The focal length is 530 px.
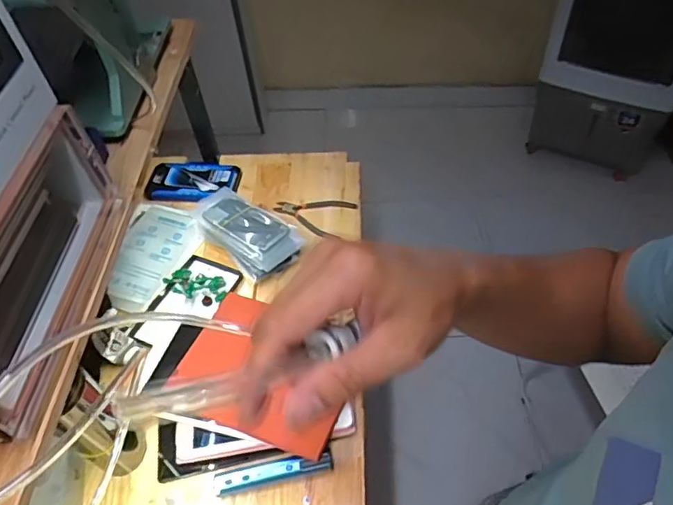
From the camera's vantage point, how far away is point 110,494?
0.72 metres

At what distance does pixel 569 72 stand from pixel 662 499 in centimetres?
146.3

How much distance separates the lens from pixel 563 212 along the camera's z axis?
5.937 feet

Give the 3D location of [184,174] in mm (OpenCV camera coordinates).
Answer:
(-290, -150, 1048)

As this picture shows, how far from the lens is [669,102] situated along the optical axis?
1425 millimetres

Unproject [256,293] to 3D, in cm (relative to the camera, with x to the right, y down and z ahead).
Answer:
(-13.1, 6.7, 88.6)

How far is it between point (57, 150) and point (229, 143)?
1.52 m

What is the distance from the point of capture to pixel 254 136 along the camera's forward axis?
2.05m

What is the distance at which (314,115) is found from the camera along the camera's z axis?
82.49 inches

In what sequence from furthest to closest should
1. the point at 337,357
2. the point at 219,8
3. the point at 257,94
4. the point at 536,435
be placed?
the point at 257,94, the point at 219,8, the point at 536,435, the point at 337,357

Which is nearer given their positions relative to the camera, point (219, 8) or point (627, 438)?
point (627, 438)

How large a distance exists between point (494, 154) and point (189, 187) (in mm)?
1152

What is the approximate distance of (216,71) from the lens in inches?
70.47

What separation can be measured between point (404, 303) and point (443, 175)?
1.66 meters

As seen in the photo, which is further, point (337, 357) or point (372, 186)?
point (372, 186)

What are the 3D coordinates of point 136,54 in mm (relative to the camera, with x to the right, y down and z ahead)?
(-262, -260, 724)

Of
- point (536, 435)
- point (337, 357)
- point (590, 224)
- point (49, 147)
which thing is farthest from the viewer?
point (590, 224)

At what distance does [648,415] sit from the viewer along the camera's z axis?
0.27 meters

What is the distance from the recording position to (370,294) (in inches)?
9.50

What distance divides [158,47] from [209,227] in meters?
0.29

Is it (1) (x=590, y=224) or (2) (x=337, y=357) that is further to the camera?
(1) (x=590, y=224)

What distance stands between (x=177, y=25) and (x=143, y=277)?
40.6 centimetres

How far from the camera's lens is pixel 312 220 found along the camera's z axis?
1.00 metres
